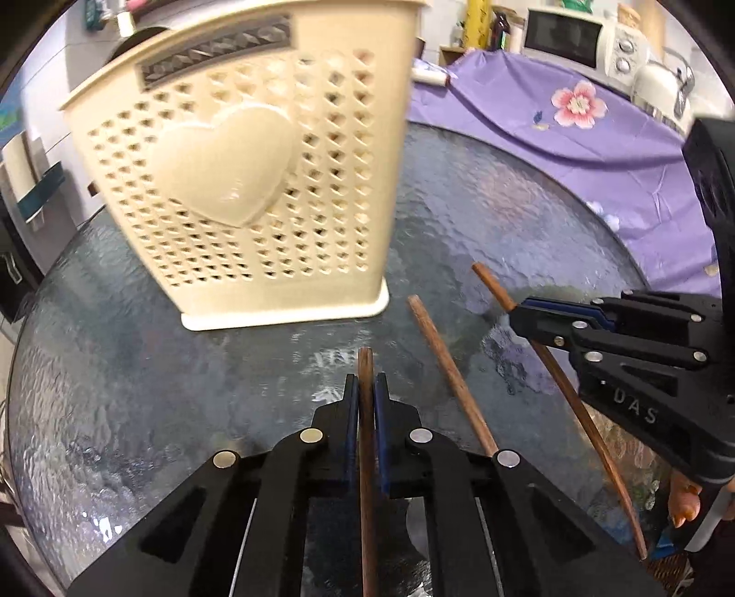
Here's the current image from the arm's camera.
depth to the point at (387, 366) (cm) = 14.8
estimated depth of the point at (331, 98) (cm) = 6.9
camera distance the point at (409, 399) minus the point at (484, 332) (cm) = -2.5
